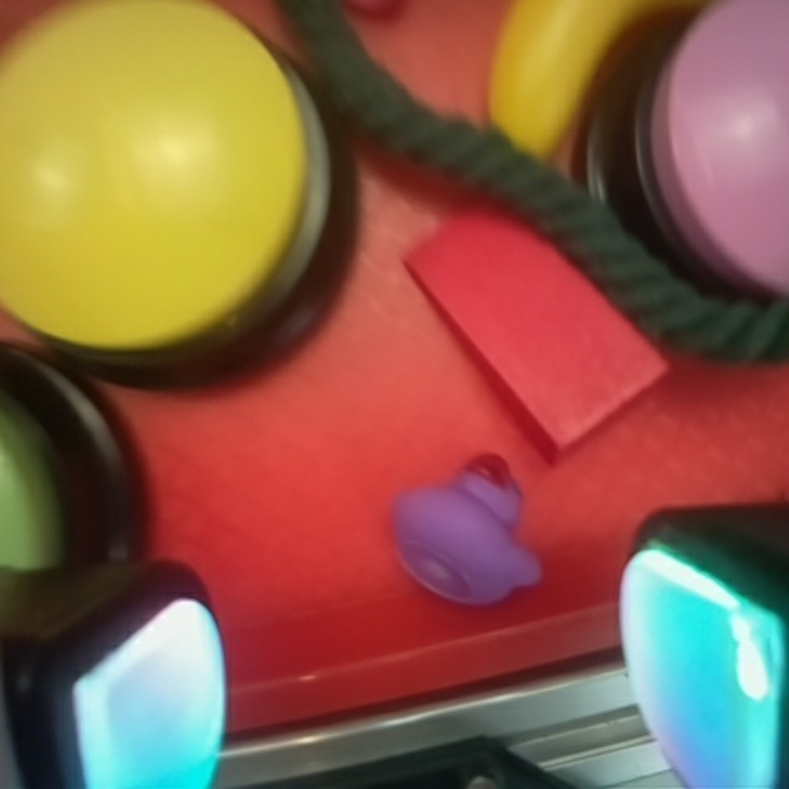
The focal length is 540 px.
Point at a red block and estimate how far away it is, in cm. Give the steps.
Pixel: (562, 357)
Opposite edges: (454, 218), (610, 416)
Apparent size = √((610 - 454)² + (416 - 218)²) = 252 px
Actual size ≈ 5.9 cm
Distance = focal length × actual size / apparent size = 540 × 5.9 / 252 = 12.6 cm
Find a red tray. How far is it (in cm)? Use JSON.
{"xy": [278, 469], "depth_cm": 13.1}
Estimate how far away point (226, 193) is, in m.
0.096
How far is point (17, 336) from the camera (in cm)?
12.8
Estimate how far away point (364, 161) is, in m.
0.133
